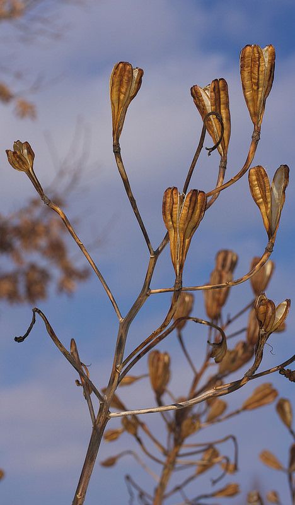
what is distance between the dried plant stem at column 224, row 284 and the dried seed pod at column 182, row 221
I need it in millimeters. 47
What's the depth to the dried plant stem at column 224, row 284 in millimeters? 545
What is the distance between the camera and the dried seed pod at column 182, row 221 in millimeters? 525
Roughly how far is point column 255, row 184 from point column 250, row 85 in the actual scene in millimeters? 60
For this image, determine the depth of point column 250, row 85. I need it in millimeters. 567
